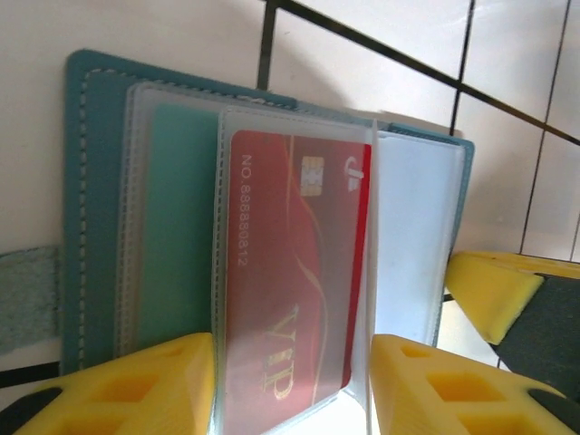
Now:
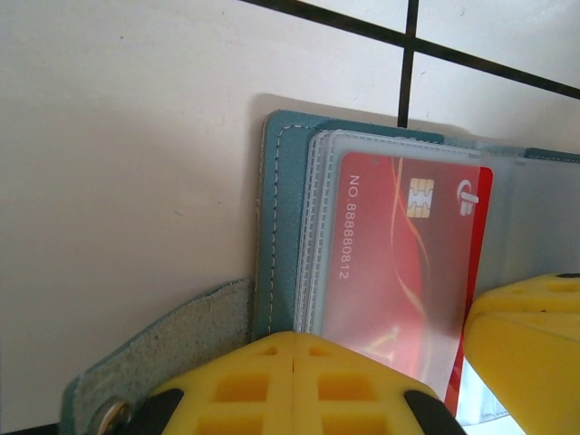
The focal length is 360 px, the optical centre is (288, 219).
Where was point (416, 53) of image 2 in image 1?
[279, 11]
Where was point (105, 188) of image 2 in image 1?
out of view
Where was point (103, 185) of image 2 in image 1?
out of view
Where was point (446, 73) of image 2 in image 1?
[313, 38]
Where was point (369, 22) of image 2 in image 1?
out of view
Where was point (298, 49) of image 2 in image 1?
out of view
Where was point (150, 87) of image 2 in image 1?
out of view
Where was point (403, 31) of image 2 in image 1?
out of view
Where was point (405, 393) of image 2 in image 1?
on the gripper
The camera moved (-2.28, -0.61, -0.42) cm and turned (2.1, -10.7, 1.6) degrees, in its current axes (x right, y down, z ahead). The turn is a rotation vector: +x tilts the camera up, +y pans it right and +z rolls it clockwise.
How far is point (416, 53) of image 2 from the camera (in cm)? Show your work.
In image 1: (279, 11)
Lens distortion: small
Corrected for the turn = (279, 11) rotated by (-2.1, 10.7, -1.6) degrees = (341, 25)
Shift in x = 341 - 416 = -75 px
Pixels from centre = 341 - 288 = 53 px
Depth = (focal length · move right - pixels from centre · move ahead) / shift = (360 · (-2.28) - 53 · (-0.42)) / (-75) = (-820.8 - (-22.26)) / (-75) = -798.54 / (-75) = 10.6 cm
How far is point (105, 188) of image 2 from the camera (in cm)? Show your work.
In image 1: out of view, so can't triangulate
Depth ≈ 7.4 cm
